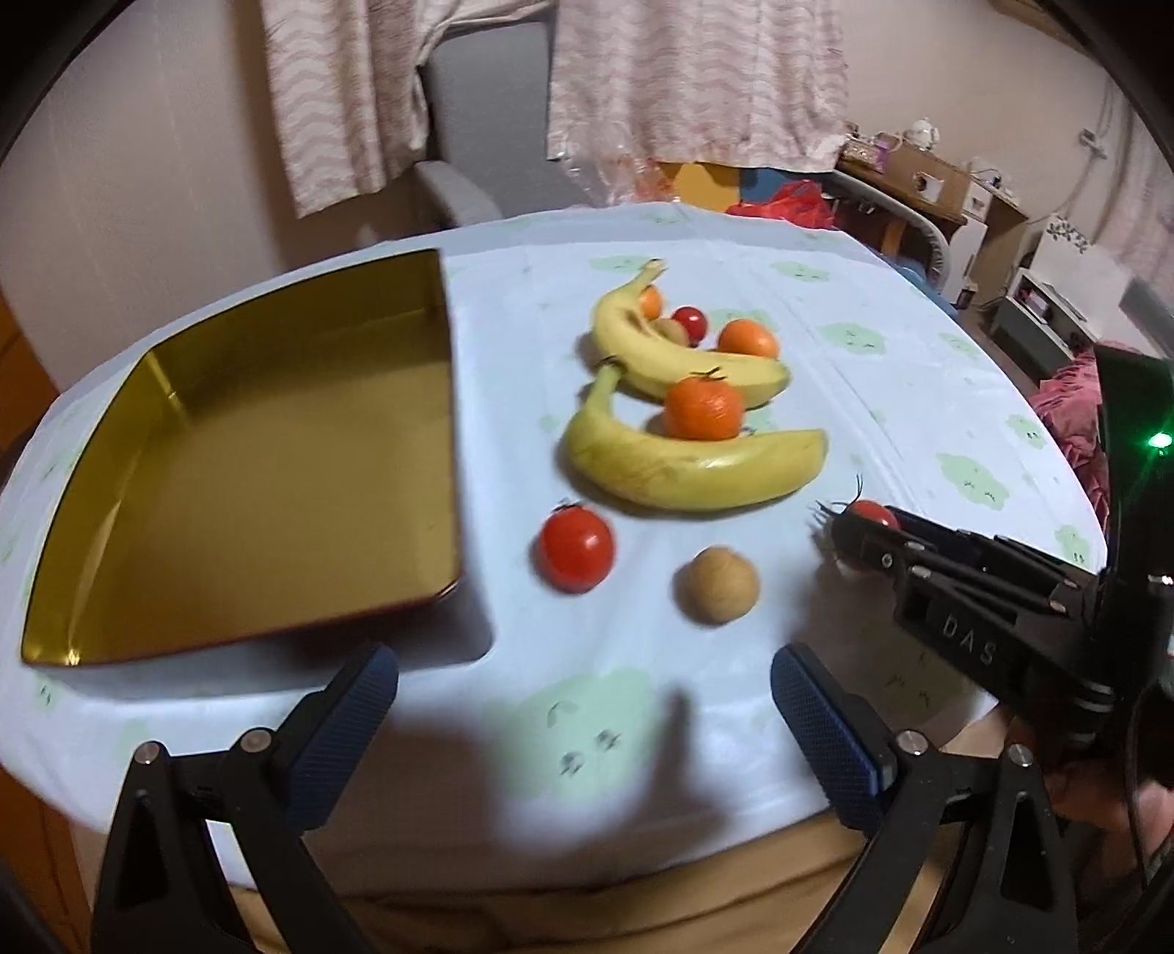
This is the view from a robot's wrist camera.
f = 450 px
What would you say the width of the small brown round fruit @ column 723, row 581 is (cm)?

2.6 cm

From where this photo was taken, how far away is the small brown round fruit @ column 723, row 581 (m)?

0.155 m

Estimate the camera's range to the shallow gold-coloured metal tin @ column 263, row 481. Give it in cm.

20.7 cm

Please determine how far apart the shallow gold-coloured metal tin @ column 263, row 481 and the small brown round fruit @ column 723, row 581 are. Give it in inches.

9.4 in

